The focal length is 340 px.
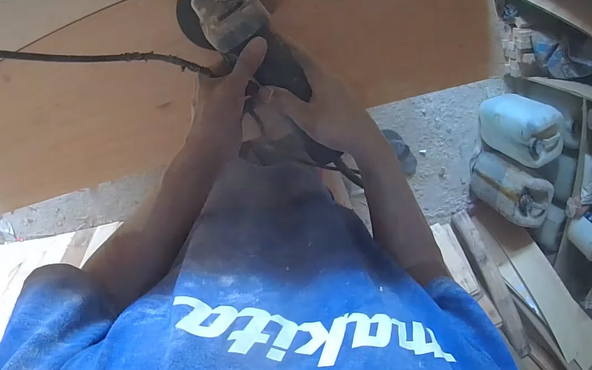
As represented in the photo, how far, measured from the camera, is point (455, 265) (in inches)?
60.99

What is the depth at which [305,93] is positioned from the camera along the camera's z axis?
36.4cm

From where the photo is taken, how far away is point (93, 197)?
4.245 feet

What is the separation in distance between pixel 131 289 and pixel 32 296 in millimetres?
115

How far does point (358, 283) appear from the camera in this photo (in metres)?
0.29

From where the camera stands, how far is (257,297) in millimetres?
254

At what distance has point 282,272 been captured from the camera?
0.30 meters

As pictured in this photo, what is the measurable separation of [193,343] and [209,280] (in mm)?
68

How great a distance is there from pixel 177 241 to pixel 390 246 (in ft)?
0.81

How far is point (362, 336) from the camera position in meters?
0.23

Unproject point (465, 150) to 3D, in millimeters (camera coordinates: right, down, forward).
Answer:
(891, -166, 1580)

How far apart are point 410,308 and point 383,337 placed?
7.1cm

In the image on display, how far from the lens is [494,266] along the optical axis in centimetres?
149.8

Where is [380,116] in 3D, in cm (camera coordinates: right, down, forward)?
(38.4, -29.1, 144.8)

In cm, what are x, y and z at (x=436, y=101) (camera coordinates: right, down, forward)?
(68.5, -37.7, 147.3)

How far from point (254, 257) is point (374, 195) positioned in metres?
0.16

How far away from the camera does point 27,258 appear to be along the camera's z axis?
1.17 m
